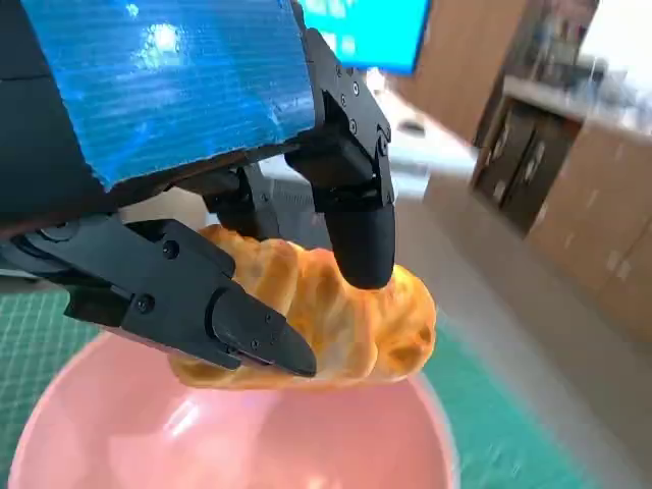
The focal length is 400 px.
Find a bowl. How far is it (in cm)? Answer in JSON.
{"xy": [114, 423], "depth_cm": 20.9}
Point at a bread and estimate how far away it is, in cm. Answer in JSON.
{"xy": [327, 313], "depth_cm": 14.9}
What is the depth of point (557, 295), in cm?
203.6
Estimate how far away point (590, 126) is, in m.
2.198
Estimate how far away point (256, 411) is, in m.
0.268
